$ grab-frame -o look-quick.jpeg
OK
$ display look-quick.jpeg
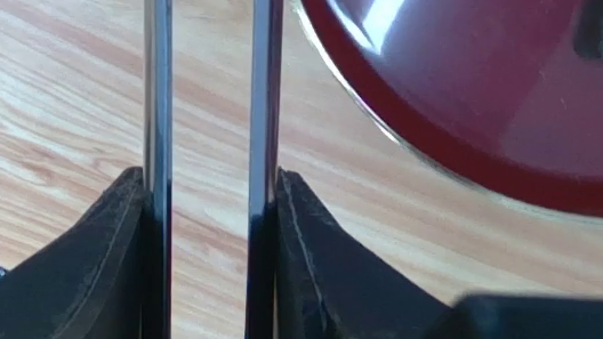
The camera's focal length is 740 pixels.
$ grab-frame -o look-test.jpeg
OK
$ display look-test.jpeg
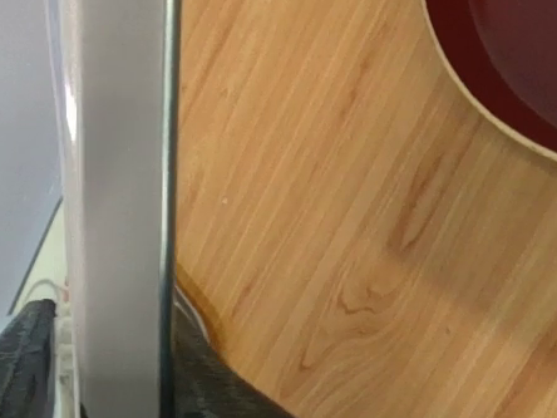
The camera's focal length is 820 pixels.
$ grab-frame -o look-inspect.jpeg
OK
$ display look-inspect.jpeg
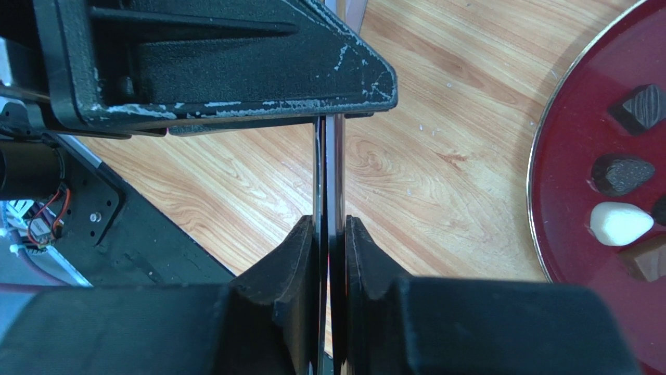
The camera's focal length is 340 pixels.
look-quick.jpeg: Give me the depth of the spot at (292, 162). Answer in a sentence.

The spot at (292, 162) has a depth from the camera of 13.2 inches.

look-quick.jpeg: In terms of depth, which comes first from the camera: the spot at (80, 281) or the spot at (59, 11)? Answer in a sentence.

Out of the spot at (80, 281) and the spot at (59, 11), closest to the camera is the spot at (80, 281).

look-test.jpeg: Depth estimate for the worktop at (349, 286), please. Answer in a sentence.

Measured from the camera, the worktop at (349, 286) is 17.2 inches away.

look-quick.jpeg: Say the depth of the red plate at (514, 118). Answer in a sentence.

The photo places the red plate at (514, 118) at a depth of 12.7 inches.

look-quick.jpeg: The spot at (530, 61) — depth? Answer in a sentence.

The camera sees the spot at (530, 61) at a depth of 12.4 inches.

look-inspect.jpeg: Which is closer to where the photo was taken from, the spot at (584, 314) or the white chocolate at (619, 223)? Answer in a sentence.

Comparing how far the spot at (584, 314) and the white chocolate at (619, 223) are from the camera, the nearer is the spot at (584, 314).

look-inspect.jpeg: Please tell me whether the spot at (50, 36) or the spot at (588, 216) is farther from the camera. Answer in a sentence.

Of the spot at (50, 36) and the spot at (588, 216), the more distant from the viewpoint is the spot at (588, 216).

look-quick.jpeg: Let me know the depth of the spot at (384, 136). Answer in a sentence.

Measured from the camera, the spot at (384, 136) is 13.0 inches away.

